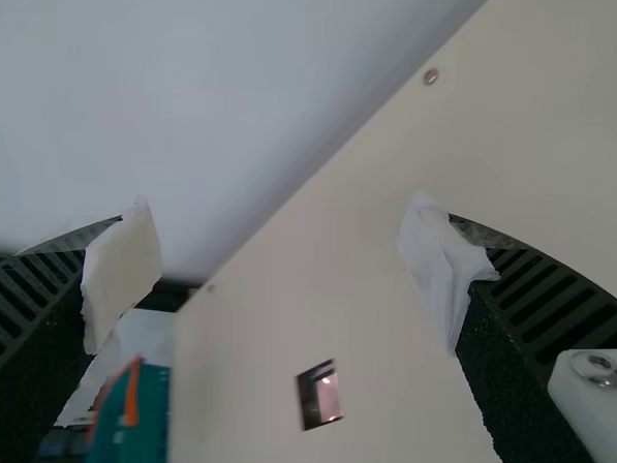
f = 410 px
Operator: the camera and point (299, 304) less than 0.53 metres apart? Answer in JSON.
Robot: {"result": true}
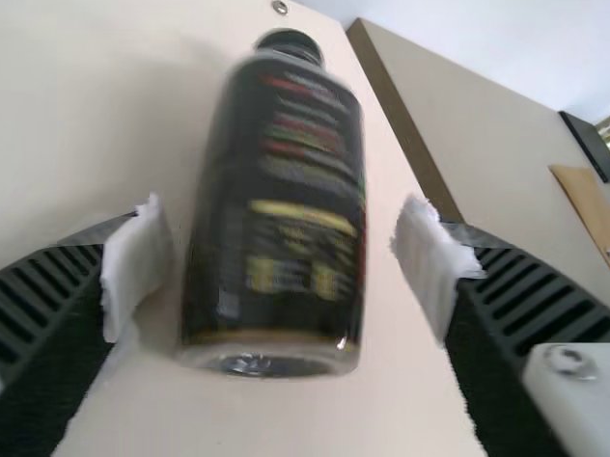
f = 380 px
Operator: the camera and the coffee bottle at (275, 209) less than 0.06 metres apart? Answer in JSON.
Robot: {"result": false}
